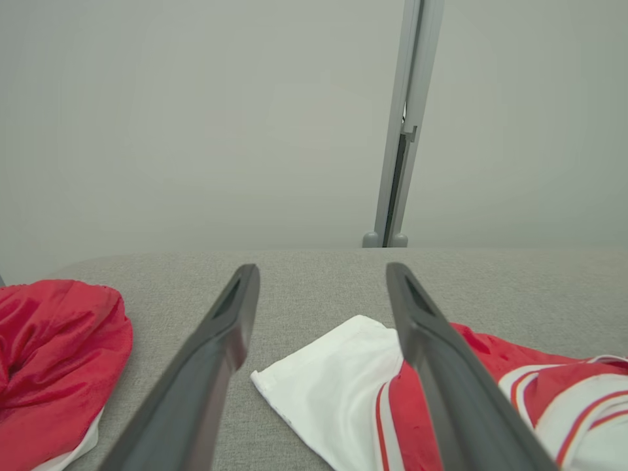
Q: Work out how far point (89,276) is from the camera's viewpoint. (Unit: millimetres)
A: I'd say 423 millimetres.
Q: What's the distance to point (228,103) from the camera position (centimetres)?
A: It's roughly 67.5 centimetres from the lens.
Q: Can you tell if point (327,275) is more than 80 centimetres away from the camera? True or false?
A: False.
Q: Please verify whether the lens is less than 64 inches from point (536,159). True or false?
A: True.
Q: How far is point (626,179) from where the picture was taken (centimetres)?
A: The depth is 76.5 centimetres.
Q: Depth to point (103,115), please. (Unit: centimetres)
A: Depth: 67.0 centimetres.
